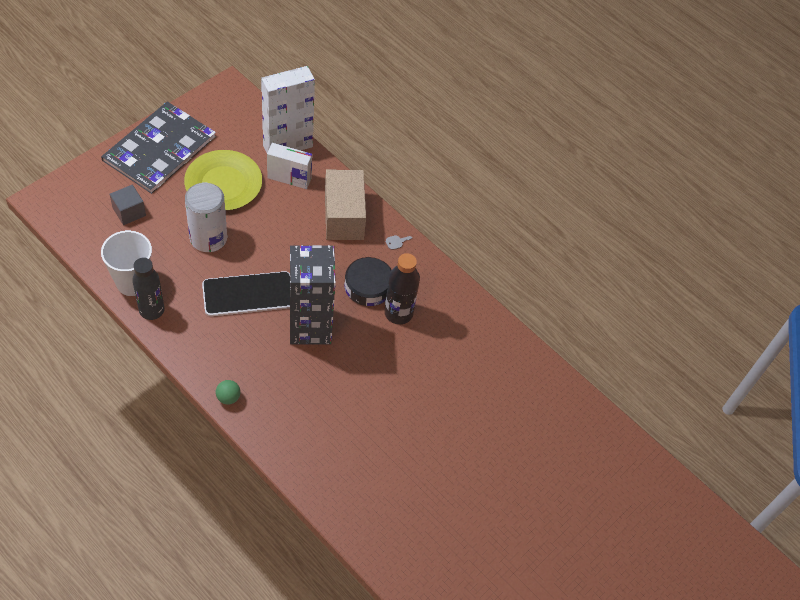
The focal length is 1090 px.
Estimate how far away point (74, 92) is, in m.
3.069
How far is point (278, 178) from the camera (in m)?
2.018
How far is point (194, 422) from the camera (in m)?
2.559
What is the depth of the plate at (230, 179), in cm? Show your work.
Real size ≈ 13.8 cm
Endpoints: (193, 161), (257, 193)
Size in the image = √((257 - 193)² + (193 - 161)²) = 72 px
Depth = focal length · real size / size in the image = 1090 · 13.8 / 72 = 208.9 cm
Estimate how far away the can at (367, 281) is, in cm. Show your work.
Real size ≈ 7.3 cm
Endpoints: (345, 277), (387, 285)
Size in the image = √((387 - 345)² + (285 - 277)²) = 43 px
Depth = focal length · real size / size in the image = 1090 · 7.3 / 43 = 185.0 cm
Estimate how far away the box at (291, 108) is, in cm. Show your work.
Real size ≈ 9.5 cm
Endpoints: (262, 110), (313, 108)
Size in the image = √((313 - 262)² + (110 - 108)²) = 51 px
Depth = focal length · real size / size in the image = 1090 · 9.5 / 51 = 203.0 cm
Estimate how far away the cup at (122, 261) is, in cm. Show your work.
Real size ≈ 9.0 cm
Endpoints: (114, 280), (135, 232)
Size in the image = √((135 - 114)² + (280 - 232)²) = 52 px
Depth = focal length · real size / size in the image = 1090 · 9.0 / 52 = 188.7 cm
